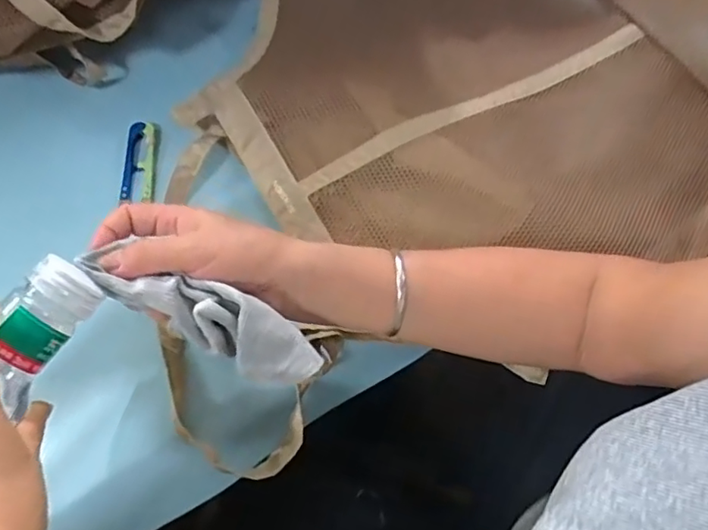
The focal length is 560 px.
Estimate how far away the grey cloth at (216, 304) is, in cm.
33.2
